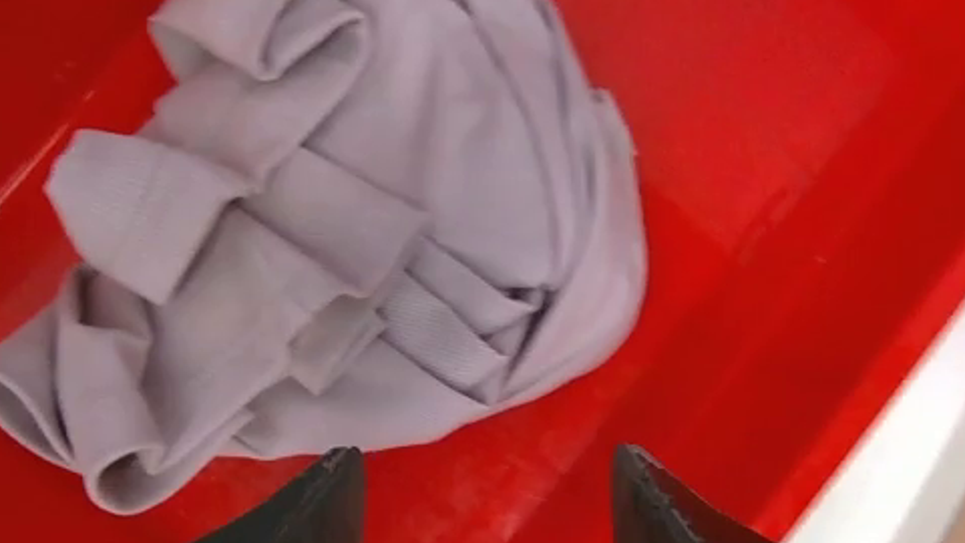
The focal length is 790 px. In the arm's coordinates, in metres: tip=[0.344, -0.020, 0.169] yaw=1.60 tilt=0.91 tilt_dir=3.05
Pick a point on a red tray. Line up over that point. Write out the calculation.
Red tray: at (855, 71)
Spot straight below the gripper: (432, 432)
Gap right in the image ≈ 0.175 m
Gap up in the image ≈ 0.144 m
Image right, in the arm's axes = (cos(yaw), sin(yaw)) = (cos(1.60), sin(1.60)) = (-0.029, 1.000)
Image up, in the arm's axes = (-sin(yaw), cos(yaw)) = (-1.000, -0.029)
Move = gap right * image right + gap up * image up = 0.175 * (-0.029, 1.000) + 0.144 * (-1.000, -0.029) = (-0.149, 0.171) m
Target = tip + move = (0.344, -0.020) + (-0.149, 0.171) = (0.195, 0.151) m
Length of the move = sqrt((-0.149)^2 + 0.171^2) = 0.227 m
Lined up before the move (within 0.02 m)? 0.227 >= 0.02, so no
